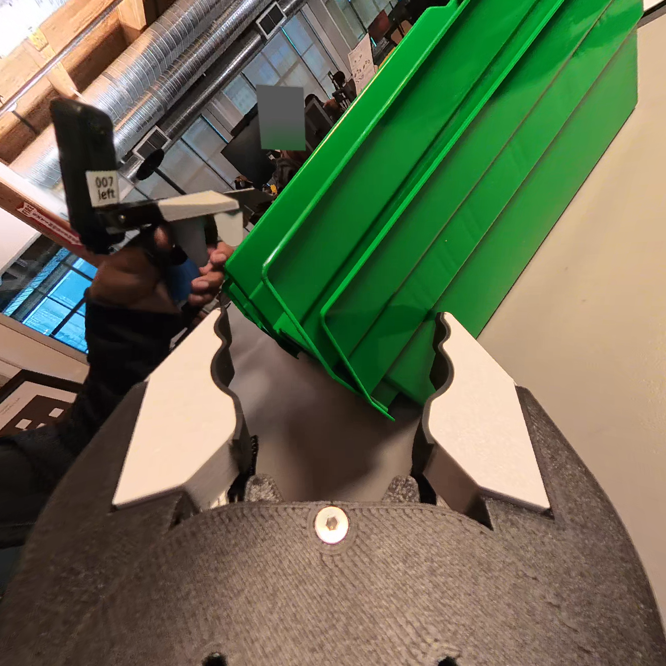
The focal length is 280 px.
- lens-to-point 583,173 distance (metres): 0.184
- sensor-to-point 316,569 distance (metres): 0.045
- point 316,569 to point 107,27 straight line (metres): 5.808
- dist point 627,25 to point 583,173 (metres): 0.076
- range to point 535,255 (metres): 0.182
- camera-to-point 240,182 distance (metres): 4.993
